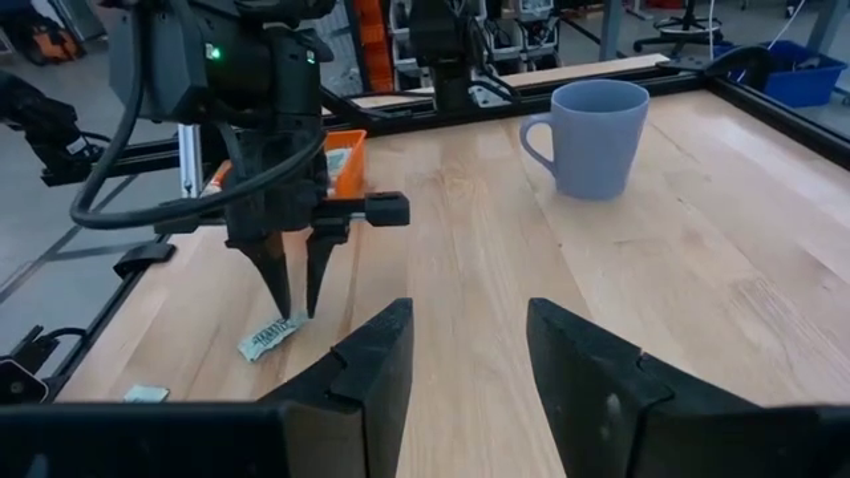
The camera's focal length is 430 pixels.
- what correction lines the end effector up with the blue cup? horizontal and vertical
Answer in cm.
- 13.6 cm to the right and 2.3 cm up
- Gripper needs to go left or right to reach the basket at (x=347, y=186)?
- left
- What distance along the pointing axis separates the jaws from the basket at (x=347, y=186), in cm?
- approximately 36.2 cm
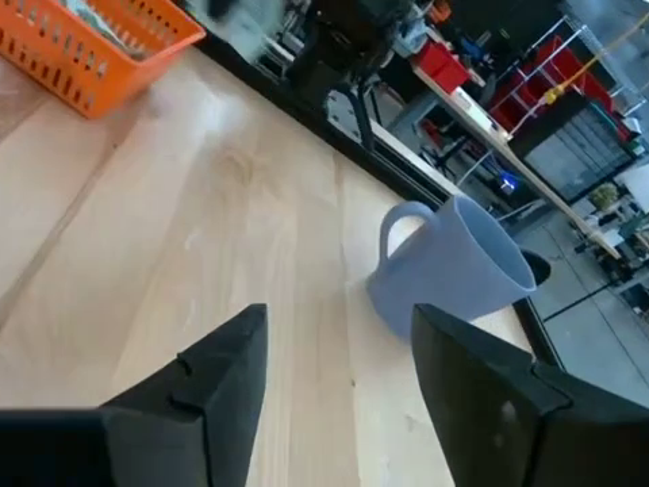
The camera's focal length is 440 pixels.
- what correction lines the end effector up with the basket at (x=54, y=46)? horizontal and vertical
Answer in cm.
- 14.5 cm to the left and 7.5 cm up
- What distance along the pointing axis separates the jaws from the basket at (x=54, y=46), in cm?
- approximately 16.9 cm
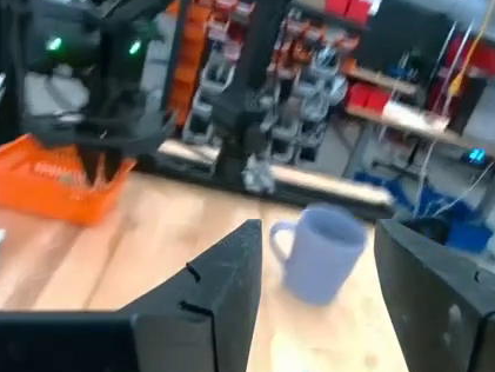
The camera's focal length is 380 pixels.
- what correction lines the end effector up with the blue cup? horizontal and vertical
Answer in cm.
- 3.4 cm to the right and 20.3 cm down
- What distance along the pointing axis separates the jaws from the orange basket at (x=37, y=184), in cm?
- approximately 30.3 cm
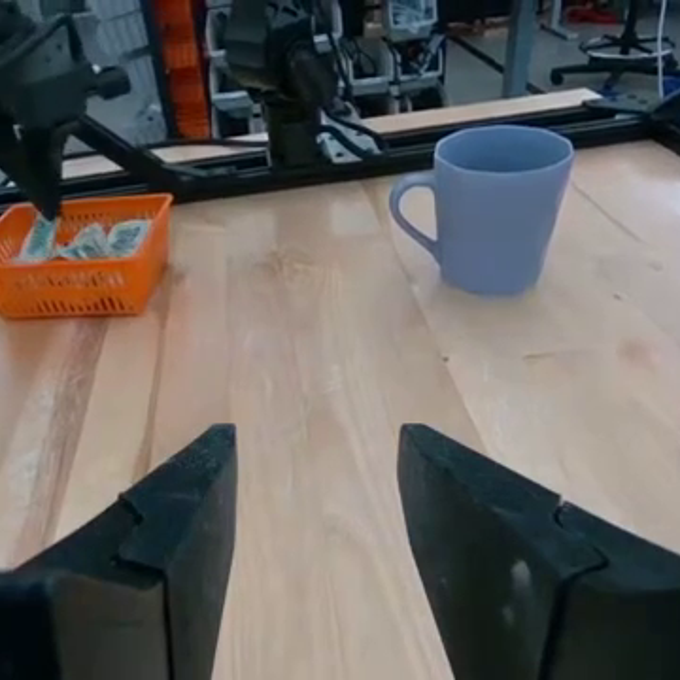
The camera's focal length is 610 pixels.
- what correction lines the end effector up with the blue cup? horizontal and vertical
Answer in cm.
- 13.9 cm to the right and 2.0 cm up
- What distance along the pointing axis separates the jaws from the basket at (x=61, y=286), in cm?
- approximately 35.7 cm
